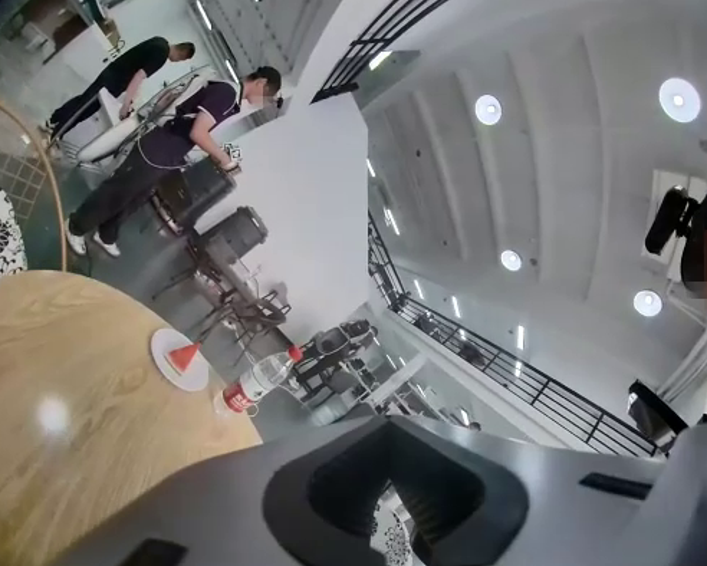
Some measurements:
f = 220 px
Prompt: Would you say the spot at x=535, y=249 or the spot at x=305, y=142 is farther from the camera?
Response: the spot at x=535, y=249

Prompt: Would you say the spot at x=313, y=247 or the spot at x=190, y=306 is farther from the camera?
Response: the spot at x=313, y=247

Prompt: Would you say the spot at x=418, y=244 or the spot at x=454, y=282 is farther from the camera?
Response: the spot at x=418, y=244

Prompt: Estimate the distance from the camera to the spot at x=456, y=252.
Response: 6.17 m

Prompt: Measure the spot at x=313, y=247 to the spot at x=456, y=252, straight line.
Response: 4.50 m

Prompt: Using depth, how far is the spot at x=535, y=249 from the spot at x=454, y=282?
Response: 2.85 m

